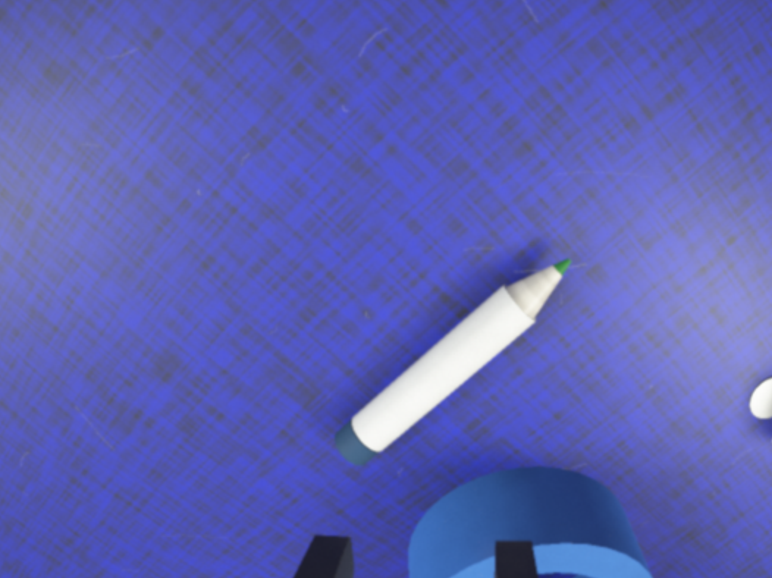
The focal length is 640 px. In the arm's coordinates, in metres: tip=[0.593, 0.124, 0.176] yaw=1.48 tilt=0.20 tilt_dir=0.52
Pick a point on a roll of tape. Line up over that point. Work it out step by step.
Roll of tape: at (562, 542)
Going straight down, the gripper lands at: (409, 275)
Error right in the image ≈ 0.053 m
Error up in the image ≈ -0.093 m
Image right, in the arm's axes = (cos(yaw), sin(yaw)) = (cos(1.48), sin(1.48)) = (0.091, 0.996)
Image up, in the arm's axes = (-sin(yaw), cos(yaw)) = (-0.996, 0.091)
Move = error right * image right + error up * image up = 0.053 * (0.091, 0.996) + (-0.093) * (-0.996, 0.091) = (0.097, 0.044) m
Goal = tip + move = (0.593, 0.124) + (0.097, 0.044) = (0.690, 0.168) m
Distance to move = sqrt(0.097^2 + 0.044^2) = 0.107 m
Lined up already (within 0.02 m)? 0.107 >= 0.02, so no
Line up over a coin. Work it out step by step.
Coin: at (769, 396)
Going straight down, the gripper lands at: (409, 275)
Error right in the image ≈ 0.159 m
Error up in the image ≈ -0.064 m
Image right, in the arm's axes = (cos(yaw), sin(yaw)) = (cos(1.48), sin(1.48)) = (0.091, 0.996)
Image up, in the arm's axes = (-sin(yaw), cos(yaw)) = (-0.996, 0.091)
Move = error right * image right + error up * image up = 0.159 * (0.091, 0.996) + (-0.064) * (-0.996, 0.091) = (0.078, 0.153) m
Goal = tip + move = (0.593, 0.124) + (0.078, 0.153) = (0.671, 0.277) m
Distance to move = sqrt(0.078^2 + 0.153^2) = 0.172 m
Lined up already (within 0.02 m)? 0.172 >= 0.02, so no
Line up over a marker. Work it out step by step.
Marker: at (446, 366)
Going straight down, the gripper lands at: (409, 275)
Error right in the image ≈ 0.012 m
Error up in the image ≈ -0.029 m
Image right, in the arm's axes = (cos(yaw), sin(yaw)) = (cos(1.48), sin(1.48)) = (0.091, 0.996)
Image up, in the arm's axes = (-sin(yaw), cos(yaw)) = (-0.996, 0.091)
Move = error right * image right + error up * image up = 0.012 * (0.091, 0.996) + (-0.029) * (-0.996, 0.091) = (0.030, 0.009) m
Goal = tip + move = (0.593, 0.124) + (0.030, 0.009) = (0.623, 0.133) m
Distance to move = sqrt(0.030^2 + 0.009^2) = 0.031 m
Lined up already (within 0.02 m)? 0.031 >= 0.02, so no
